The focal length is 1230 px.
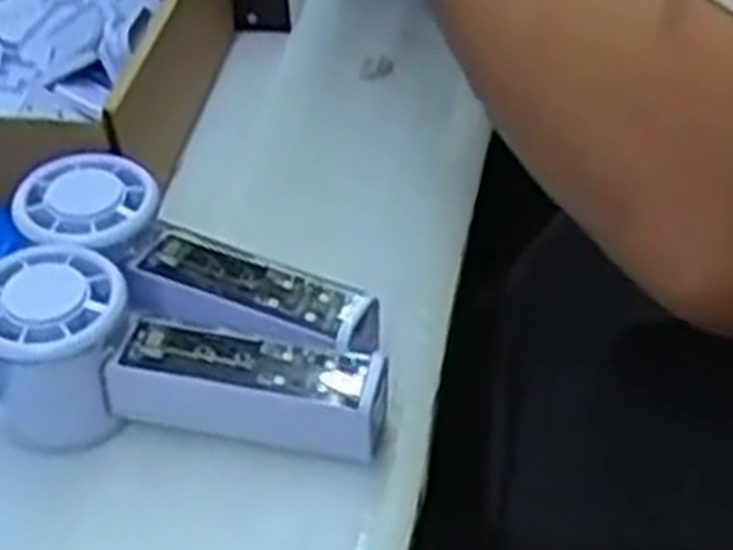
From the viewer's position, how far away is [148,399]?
45.3 centimetres

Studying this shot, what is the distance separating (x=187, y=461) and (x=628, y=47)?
8.57 inches

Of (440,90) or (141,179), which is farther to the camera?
(440,90)

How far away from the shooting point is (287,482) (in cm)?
45.3

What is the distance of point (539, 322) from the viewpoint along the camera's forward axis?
62.0 cm

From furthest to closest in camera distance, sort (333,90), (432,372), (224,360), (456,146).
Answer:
(333,90) > (456,146) > (432,372) > (224,360)

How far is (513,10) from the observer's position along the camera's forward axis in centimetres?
45.0

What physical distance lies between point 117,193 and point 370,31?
233 millimetres

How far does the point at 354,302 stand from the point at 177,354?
70 mm

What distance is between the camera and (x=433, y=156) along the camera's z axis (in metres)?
0.622

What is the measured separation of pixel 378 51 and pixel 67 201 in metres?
0.224

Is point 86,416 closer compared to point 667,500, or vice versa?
point 86,416

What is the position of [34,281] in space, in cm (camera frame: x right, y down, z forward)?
(-12.3, 0.2, 45.6)

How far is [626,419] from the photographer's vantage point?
612mm

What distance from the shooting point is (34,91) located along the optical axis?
0.547 m

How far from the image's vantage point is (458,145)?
0.607 m

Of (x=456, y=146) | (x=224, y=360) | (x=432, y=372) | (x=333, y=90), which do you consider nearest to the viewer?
(x=224, y=360)

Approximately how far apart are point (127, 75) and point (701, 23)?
28.6cm

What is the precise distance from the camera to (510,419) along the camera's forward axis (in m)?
0.640

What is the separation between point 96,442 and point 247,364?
0.232ft

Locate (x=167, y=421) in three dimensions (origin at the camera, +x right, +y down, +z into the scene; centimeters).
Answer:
(-7.4, 5.5, 45.9)

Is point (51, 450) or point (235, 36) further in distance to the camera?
point (235, 36)

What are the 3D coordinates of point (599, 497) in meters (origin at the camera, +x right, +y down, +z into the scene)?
(0.119, 0.114, 0.631)
